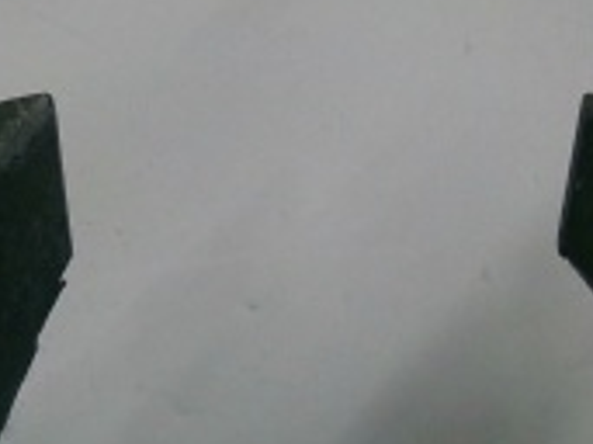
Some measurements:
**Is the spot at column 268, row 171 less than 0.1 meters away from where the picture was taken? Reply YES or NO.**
NO

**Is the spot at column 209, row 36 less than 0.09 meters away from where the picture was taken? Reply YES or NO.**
NO

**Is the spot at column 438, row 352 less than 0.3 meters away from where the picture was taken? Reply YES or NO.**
YES

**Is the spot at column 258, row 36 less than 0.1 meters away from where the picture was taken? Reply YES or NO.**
NO

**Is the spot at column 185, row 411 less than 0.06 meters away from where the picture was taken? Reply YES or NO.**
NO

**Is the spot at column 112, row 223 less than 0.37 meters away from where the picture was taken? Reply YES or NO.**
YES

